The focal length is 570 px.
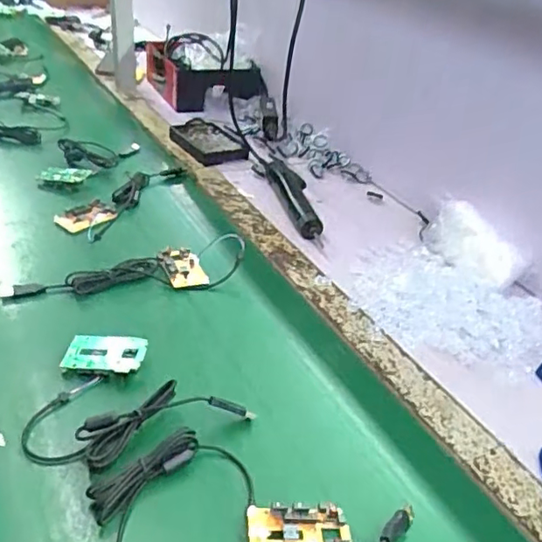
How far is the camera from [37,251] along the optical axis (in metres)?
0.744

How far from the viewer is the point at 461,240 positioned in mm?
792

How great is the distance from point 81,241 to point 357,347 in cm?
39.8

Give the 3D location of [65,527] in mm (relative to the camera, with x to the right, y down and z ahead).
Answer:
(-154, 192, 428)

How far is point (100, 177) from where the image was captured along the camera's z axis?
94.3cm

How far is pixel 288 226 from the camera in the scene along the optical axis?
0.853 metres

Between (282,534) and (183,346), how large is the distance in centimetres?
24.3

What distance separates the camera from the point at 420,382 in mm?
598

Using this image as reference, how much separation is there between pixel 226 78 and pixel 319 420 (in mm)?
996

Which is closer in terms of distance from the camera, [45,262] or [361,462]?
[361,462]

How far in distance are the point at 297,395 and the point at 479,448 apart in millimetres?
176

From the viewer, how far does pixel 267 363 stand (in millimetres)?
608

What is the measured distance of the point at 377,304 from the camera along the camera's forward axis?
0.698 m

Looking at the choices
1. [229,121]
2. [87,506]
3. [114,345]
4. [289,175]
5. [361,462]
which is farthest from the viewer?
[229,121]

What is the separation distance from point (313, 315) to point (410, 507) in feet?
0.868

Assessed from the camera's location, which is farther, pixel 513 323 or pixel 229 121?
pixel 229 121

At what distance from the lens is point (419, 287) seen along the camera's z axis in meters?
0.720

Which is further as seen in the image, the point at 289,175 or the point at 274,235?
the point at 289,175

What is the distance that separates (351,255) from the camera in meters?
0.814

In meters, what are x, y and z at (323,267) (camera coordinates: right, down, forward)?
(0.072, -0.005, 0.777)

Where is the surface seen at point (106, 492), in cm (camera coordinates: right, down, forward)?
(-12.9, 17.4, 45.0)

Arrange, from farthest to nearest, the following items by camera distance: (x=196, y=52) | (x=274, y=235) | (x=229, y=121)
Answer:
(x=196, y=52) → (x=229, y=121) → (x=274, y=235)

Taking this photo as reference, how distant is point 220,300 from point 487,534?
1.236ft
